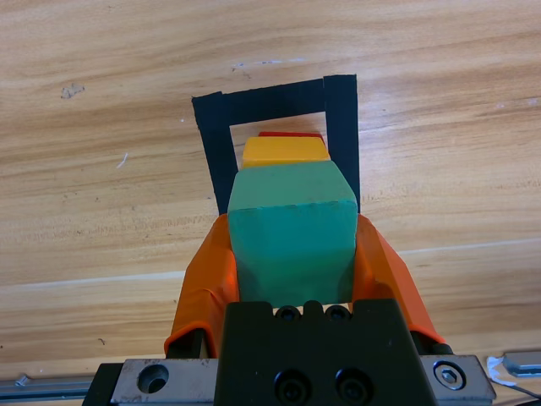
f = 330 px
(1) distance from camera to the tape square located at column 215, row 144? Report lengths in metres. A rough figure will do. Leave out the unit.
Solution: 0.22
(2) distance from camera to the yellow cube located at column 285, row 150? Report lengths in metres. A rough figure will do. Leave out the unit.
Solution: 0.16
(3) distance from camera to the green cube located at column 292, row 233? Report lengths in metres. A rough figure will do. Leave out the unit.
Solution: 0.11
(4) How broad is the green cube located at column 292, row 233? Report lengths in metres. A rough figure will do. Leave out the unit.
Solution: 0.04
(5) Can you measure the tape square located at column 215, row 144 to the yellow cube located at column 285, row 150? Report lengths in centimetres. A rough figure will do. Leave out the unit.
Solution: 8
